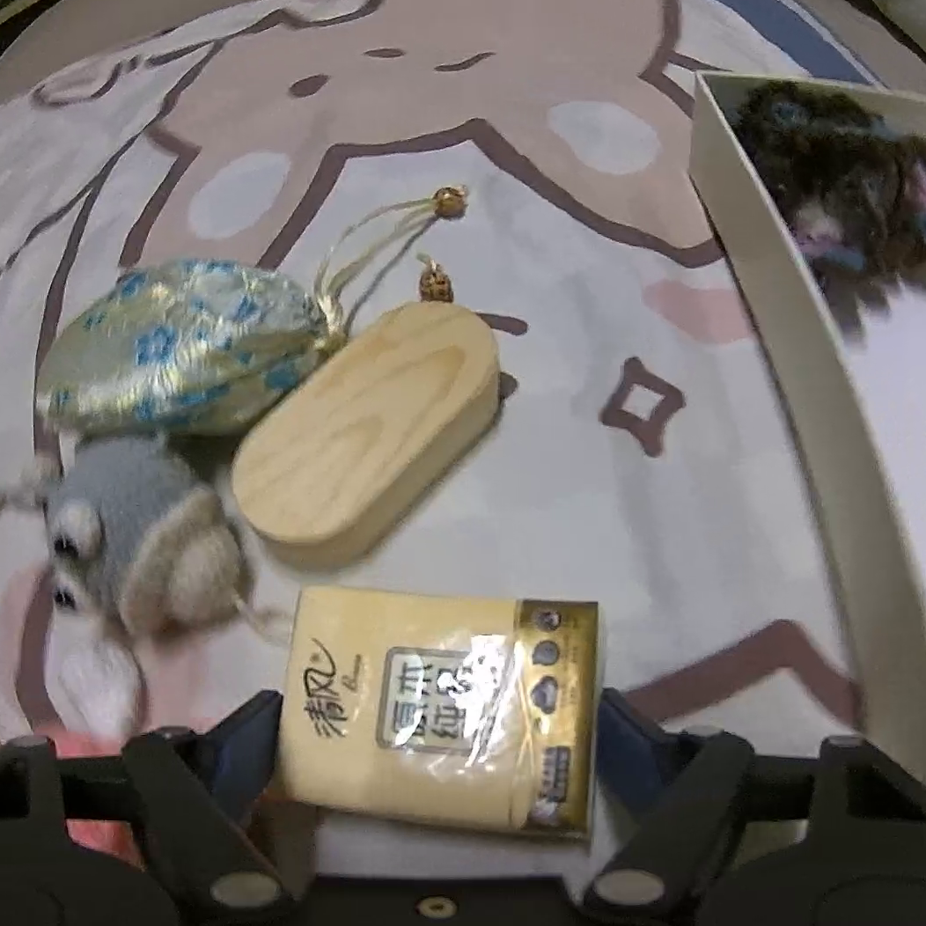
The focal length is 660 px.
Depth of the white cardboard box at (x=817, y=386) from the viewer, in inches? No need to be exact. 6 inches
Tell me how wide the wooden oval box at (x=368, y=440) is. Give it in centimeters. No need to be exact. 5 centimeters
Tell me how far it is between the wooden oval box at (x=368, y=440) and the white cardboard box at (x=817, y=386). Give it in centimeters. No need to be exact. 13 centimeters
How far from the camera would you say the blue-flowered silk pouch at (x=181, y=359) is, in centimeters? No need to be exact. 17 centimeters
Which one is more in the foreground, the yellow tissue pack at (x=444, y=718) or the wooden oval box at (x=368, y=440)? the yellow tissue pack
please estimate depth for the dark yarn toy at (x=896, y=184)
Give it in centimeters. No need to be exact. 16 centimeters
